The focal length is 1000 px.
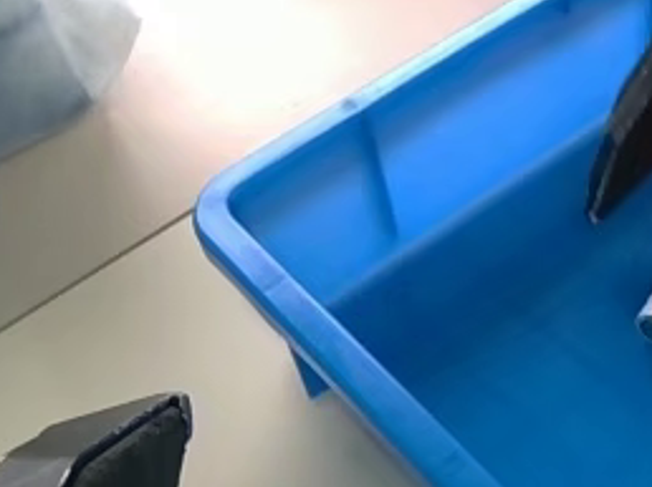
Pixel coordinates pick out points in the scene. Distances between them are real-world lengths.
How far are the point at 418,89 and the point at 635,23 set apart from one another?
0.09m

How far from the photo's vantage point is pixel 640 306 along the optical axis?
0.28 m

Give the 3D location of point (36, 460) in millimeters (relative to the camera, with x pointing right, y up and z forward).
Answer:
(-23, -17, 81)

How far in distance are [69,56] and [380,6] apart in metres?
0.12

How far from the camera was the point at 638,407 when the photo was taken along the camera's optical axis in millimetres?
261

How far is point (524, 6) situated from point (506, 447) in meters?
0.13

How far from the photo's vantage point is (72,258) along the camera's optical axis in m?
0.35

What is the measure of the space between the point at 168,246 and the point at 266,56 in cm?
9.9

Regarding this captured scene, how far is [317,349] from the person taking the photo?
0.745 feet

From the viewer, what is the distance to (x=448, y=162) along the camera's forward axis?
305mm

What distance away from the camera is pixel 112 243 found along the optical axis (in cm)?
35.4

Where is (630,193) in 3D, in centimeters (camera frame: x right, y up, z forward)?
(9.1, 1.5, 29.5)

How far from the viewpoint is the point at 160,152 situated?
383mm

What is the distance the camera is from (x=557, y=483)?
252mm

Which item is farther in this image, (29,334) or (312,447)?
(29,334)

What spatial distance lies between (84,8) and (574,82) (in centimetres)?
16.4

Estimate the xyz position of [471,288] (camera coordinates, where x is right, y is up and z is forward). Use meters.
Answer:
(0.044, -0.014, 0.301)

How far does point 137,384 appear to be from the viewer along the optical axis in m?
0.31

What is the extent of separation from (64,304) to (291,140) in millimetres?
111
